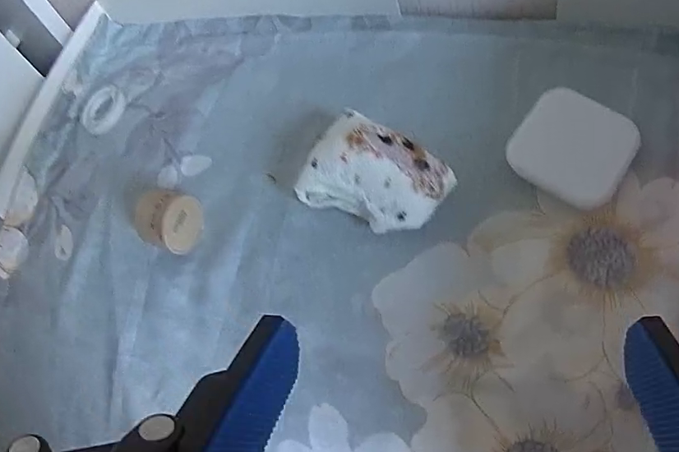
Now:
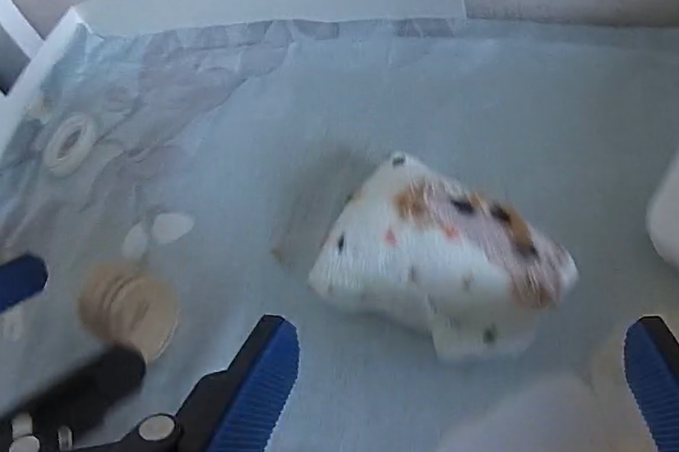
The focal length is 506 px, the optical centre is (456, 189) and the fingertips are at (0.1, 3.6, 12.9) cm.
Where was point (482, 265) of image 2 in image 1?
[396, 173]
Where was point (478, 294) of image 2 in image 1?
[393, 191]
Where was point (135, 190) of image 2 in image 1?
[163, 141]
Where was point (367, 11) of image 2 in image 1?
[330, 10]
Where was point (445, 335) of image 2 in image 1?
[376, 218]
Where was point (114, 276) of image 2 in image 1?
[162, 196]
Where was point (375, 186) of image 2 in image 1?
[334, 130]
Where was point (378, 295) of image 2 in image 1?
[336, 196]
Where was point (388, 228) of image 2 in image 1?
[342, 153]
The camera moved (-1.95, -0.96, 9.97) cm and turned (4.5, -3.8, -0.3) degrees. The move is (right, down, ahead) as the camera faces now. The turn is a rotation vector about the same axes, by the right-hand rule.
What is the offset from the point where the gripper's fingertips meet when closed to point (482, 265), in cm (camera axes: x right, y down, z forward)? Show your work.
Match in image 1: (396, 173)
Lens distortion: small
Without the rotation = (396, 173) rotated by (-4.5, 3.8, 0.3) degrees = (430, 213)
Shift in x = 430 − 482 = -52 px
Pixels from centre = 430 − 456 = -26 px
Depth = (focal length × move right − pixels from centre × move ahead) / shift = (506 × (-1.95) − (-26) × 9.97) / (-52) = (-986.7 − (-259.22)) / (-52) = -727.48 / (-52) = 14.0 cm
Right of the camera = (x − centre x) × depth / focal length = (482 − 456) × 14.0 / 506 = 0.7 cm
Down from the camera = (y − centre y) × depth / focal length = (265 − 189) × 14.0 / 506 = 2.1 cm
From the fingertips = (right, down, depth) − fingertips = (0.7, 2.1, 14.0) − (0.1, 3.6, 12.9) = (0.6, -1.5, 1.1) cm
Is that point where the fingertips would close? maybe
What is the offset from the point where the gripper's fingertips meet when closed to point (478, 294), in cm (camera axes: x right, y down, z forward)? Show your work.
Match in image 1: (393, 191)
Lens distortion: small
Without the rotation = (393, 191) rotated by (-4.5, 3.8, 0.3) degrees = (427, 230)
Shift in y = 230 − 294 = -64 px
Pixels from centre = 230 − 189 = 41 px
Depth = (focal length × move down − pixels from centre × move ahead) / shift = (506 × (-0.96) − 41 × 9.97) / (-64) = (-485.76 − 408.77) / (-64) = -894.53 / (-64) = 14.0 cm
Right of the camera = (x − centre x) × depth / focal length = (478 − 456) × 14.0 / 506 = 0.6 cm
Down from the camera = (y − centre y) × depth / focal length = (294 − 189) × 14.0 / 506 = 2.9 cm
From the fingertips = (right, down, depth) − fingertips = (0.6, 2.9, 14.0) − (0.1, 3.6, 12.9) = (0.5, -0.7, 1.1) cm
Is that point where the fingertips would close? maybe
